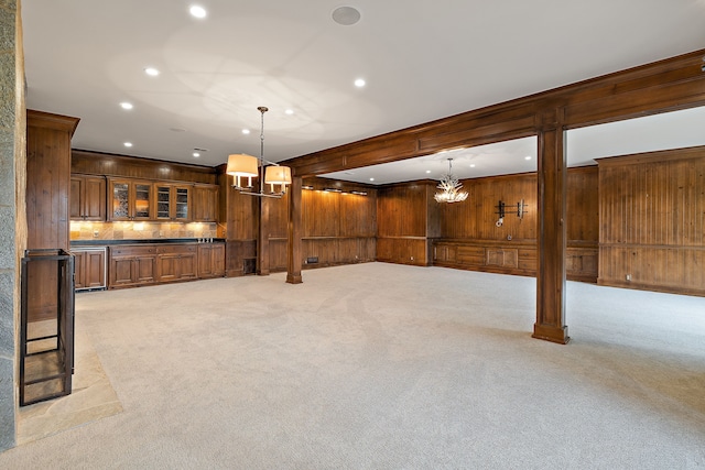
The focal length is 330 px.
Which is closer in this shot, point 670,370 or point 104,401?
point 104,401

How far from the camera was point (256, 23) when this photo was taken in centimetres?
248

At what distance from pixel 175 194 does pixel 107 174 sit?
1326mm

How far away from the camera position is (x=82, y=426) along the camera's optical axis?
7.07ft

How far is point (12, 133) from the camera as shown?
74.1 inches

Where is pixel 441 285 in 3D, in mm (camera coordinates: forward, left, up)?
(7246, -1927, -1101)

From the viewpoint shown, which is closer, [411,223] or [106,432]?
[106,432]

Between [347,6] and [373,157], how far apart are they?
349 cm

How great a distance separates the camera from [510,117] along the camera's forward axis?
4.03 m

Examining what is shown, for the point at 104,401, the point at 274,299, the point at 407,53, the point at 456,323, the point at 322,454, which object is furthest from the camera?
the point at 274,299

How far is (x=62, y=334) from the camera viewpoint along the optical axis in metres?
3.07

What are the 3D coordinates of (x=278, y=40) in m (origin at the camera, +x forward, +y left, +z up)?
(2.70, 0.60, 1.58)

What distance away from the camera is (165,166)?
7.76m

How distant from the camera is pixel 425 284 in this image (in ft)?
24.2

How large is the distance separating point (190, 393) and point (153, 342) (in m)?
1.41

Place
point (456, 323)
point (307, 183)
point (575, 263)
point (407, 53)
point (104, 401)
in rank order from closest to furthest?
point (104, 401)
point (407, 53)
point (456, 323)
point (575, 263)
point (307, 183)

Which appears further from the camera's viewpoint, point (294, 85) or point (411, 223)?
point (411, 223)

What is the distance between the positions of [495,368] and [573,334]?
1.72m

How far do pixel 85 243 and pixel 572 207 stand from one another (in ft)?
35.4

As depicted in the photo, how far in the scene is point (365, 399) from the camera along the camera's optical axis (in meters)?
2.50

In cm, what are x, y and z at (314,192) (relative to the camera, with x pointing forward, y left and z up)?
(1023, 117, 132)

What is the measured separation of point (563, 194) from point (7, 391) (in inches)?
194

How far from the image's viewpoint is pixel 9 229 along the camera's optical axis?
1.90 meters
